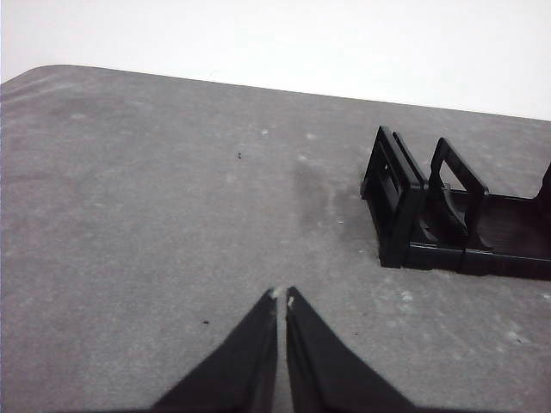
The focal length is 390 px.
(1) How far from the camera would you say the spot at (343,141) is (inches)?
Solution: Approx. 21.5 in
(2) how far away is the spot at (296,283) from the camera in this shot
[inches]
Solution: Approx. 11.7 in
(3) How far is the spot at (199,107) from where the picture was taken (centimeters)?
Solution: Approx. 58.8 cm
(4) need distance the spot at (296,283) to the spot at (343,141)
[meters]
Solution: Approx. 0.300 m
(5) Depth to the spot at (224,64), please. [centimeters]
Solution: Approx. 69.4 cm
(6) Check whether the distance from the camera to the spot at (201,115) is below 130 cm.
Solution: Yes
